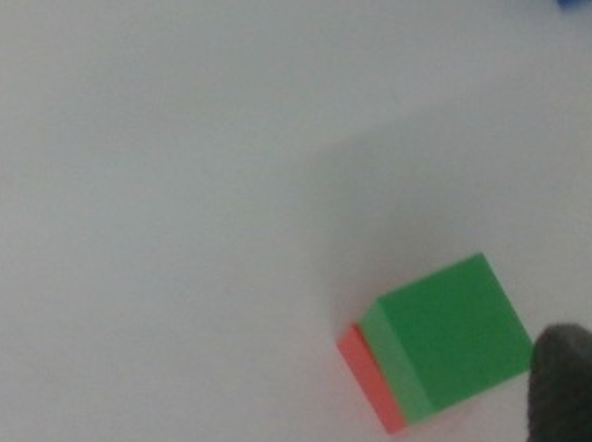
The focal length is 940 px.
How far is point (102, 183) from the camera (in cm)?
51.3
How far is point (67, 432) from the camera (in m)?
0.462
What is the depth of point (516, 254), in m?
0.499
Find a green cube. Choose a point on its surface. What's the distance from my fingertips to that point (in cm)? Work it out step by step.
Where the fingertips would meet: at (250, 415), depth: about 11.9 cm
Green cube: at (443, 333), depth: about 36.7 cm
Forward = object depth - fingertip depth = 36.7 - 11.9 = 24.8 cm
Right of the fingertips: about 8.3 cm
Down from the fingertips: about 3.2 cm
Total distance = sqrt(forward^2 + right^2 + down^2) = sqrt(24.8^2 + 8.3^2 + 3.2^2) = 26.3 cm
